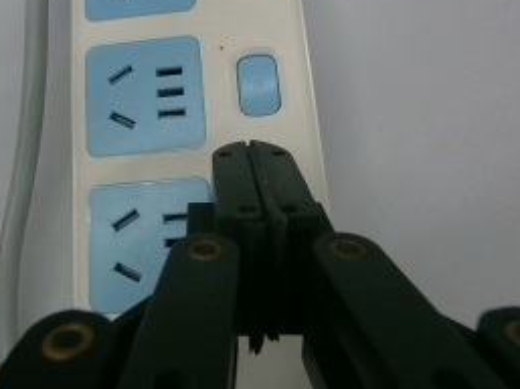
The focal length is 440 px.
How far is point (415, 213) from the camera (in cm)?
14.3
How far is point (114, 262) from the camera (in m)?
0.12
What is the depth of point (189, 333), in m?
0.05
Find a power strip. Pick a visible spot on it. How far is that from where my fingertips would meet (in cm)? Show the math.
Where the fingertips would meet: at (252, 173), depth ≈ 11.2 cm
Power strip: at (193, 82), depth ≈ 12.7 cm
Forward = object depth − fingertip depth = 12.7 − 11.2 = 1.5 cm
Right of the fingertips ≈ -1.6 cm
Down from the fingertips ≈ -2.5 cm
Total distance = √(forward² + right² + down²) = √(1.5² + (-1.6)² + (-2.5)²) = 3.3 cm
